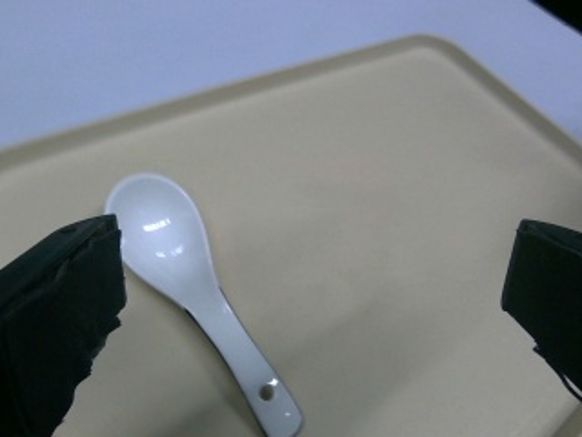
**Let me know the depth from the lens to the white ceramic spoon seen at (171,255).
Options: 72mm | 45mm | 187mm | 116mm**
187mm

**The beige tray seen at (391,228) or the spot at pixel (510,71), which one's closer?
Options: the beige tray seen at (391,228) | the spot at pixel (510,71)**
the beige tray seen at (391,228)

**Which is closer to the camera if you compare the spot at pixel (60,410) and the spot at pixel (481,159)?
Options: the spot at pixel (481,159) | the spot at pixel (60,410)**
the spot at pixel (60,410)

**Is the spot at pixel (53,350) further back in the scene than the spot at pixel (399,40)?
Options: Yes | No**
No

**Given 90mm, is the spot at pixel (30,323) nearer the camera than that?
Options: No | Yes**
Yes

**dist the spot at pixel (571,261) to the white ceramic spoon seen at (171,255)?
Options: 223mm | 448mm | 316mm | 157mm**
157mm

